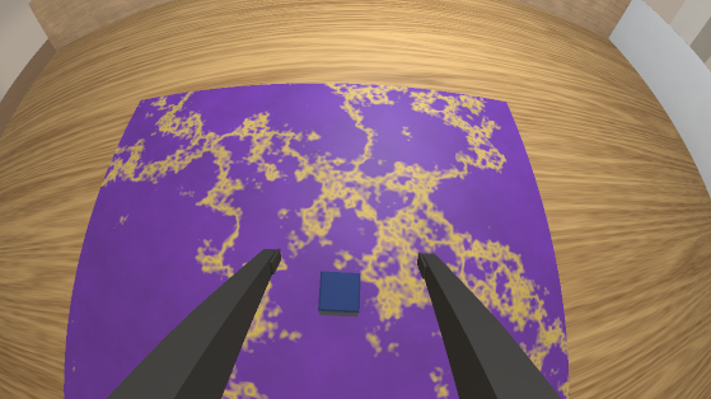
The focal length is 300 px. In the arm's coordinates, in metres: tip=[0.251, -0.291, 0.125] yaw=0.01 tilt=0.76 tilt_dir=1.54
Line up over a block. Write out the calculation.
Block: pixel (340, 294)
Going straight down, the gripper lands at: (344, 292)
Error right in the image ≈ -0.004 m
Error up in the image ≈ -0.002 m
Image right, in the arm's axes = (cos(yaw), sin(yaw)) = (cos(0.01), sin(0.01)) = (1.000, 0.010)
Image up, in the arm's axes = (-sin(yaw), cos(yaw)) = (-0.010, 1.000)
Move = error right × image right + error up × image up = -0.004 × (1.000, 0.010) + (-0.002) × (-0.010, 1.000) = (-0.004, -0.002) m
Goal = tip + move = (0.251, -0.291) + (-0.004, -0.002) = (0.247, -0.293) m
Length of the move = √((-0.004)² + (-0.002)²) = 0.004 m
Lined up before moving (within 0.02 m)? 0.004 < 0.02, so yes
